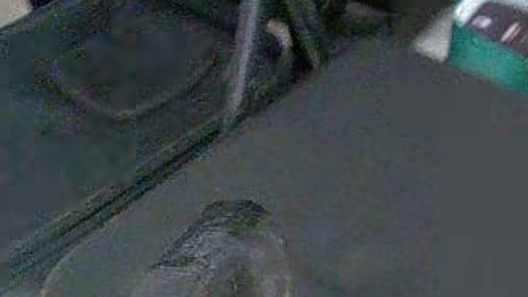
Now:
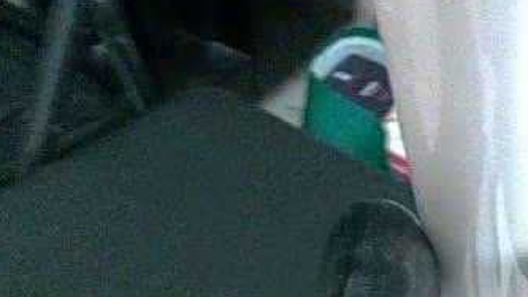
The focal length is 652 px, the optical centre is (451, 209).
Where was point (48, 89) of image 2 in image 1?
[246, 47]
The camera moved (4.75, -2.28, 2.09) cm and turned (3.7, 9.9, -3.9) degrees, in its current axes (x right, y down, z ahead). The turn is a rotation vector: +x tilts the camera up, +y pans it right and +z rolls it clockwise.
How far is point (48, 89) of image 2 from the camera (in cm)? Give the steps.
Same point in image 1: (246, 47)
Lens distortion: too large to triangulate
Depth by eye ≈ 44.7 cm
